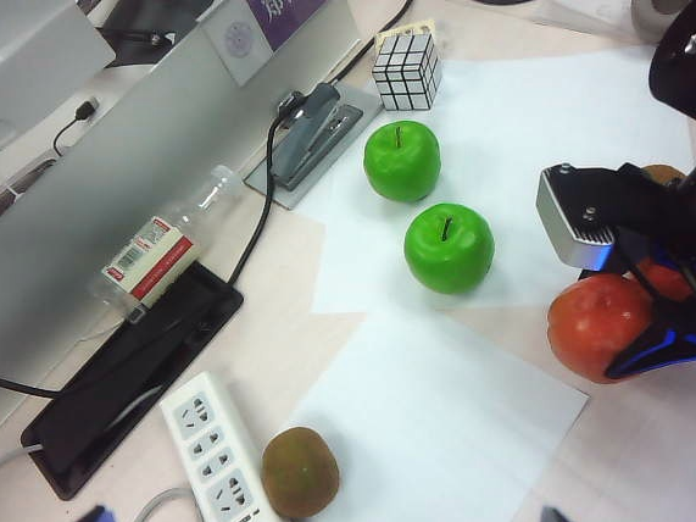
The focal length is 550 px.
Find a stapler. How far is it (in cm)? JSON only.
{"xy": [335, 115], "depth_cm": 66.2}
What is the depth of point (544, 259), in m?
0.518
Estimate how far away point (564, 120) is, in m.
0.587
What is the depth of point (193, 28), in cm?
56.7
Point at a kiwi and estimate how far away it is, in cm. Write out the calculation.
Location: (300, 475)
Opposite edges: (279, 434), (318, 511)
Apparent size = sqrt((318 - 279)^2 + (511 - 434)^2) = 86 px
Physical size ≈ 6.9 cm
Distance from the camera = focal length * physical size / apparent size = 550 * 6.9 / 86 = 44.1 cm
